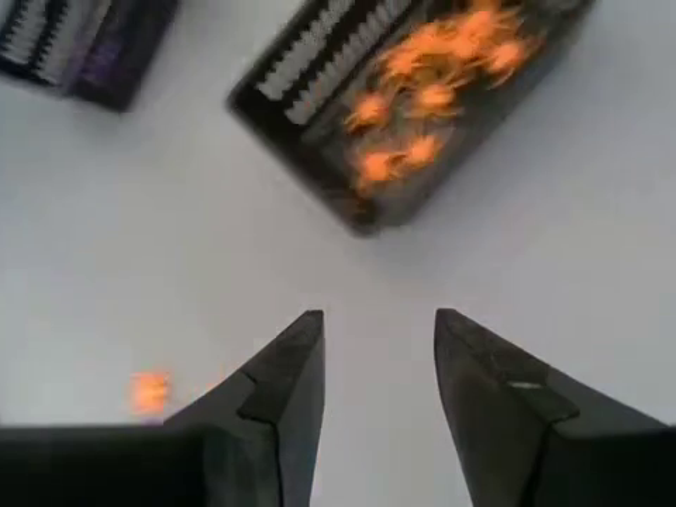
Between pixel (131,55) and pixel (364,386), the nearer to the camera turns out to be pixel (364,386).
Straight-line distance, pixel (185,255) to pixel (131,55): 16 cm.
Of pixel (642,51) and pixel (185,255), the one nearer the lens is pixel (642,51).
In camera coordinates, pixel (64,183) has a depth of 36 cm.
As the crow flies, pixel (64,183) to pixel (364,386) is 29 cm.
